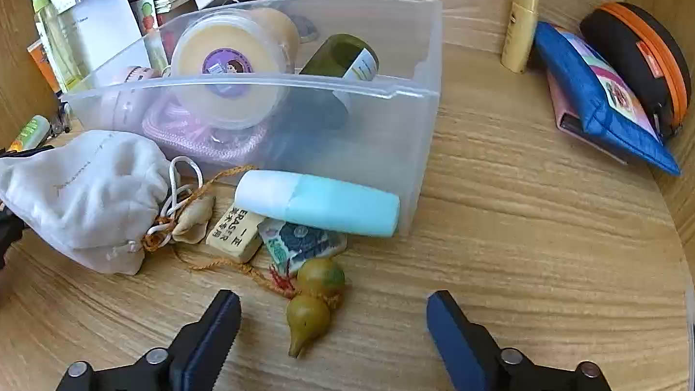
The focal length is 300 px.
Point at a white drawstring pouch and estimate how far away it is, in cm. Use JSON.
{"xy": [79, 193], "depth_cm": 10.1}
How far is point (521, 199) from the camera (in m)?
0.153
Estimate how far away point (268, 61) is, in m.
0.129
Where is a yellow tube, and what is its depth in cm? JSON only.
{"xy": [521, 27], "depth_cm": 21.2}
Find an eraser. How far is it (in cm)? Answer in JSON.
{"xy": [235, 233], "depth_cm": 13.8}
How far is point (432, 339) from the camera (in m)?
0.113
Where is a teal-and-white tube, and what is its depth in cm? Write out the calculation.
Location: (317, 202)
Edge pixels: (313, 227), (323, 177)
Apparent span = √((323 - 313)² + (227 - 177)²) = 51 px
True span ≈ 2.2 cm
Depth = focal length × true span / apparent span = 300 × 2.2 / 51 = 12.9 cm
